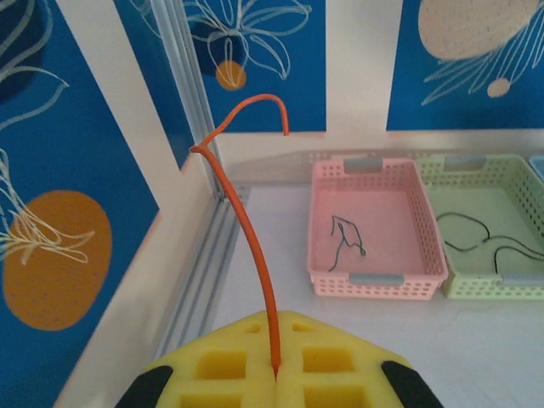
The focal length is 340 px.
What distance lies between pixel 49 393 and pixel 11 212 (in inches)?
8.20

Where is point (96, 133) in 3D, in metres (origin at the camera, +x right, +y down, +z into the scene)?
(-0.231, -0.092, 0.436)

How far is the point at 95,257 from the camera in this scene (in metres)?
0.44

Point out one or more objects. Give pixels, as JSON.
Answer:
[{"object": "orange cable", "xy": [255, 246]}]

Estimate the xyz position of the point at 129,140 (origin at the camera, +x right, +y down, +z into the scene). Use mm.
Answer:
(-217, -96, 506)

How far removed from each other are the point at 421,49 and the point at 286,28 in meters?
0.24

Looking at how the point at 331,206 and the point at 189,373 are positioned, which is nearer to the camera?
the point at 189,373

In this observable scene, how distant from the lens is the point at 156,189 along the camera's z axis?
58.9cm

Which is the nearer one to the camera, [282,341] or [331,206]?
[282,341]

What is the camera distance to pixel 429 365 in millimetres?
479

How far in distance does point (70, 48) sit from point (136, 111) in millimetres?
139

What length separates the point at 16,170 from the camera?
327 mm

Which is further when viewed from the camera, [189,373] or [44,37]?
[44,37]

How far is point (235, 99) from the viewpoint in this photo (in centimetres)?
70.2

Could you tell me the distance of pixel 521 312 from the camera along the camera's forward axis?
1.701ft

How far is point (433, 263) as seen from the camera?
53.8cm

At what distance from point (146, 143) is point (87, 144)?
139 mm

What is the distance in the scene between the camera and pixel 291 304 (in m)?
0.57
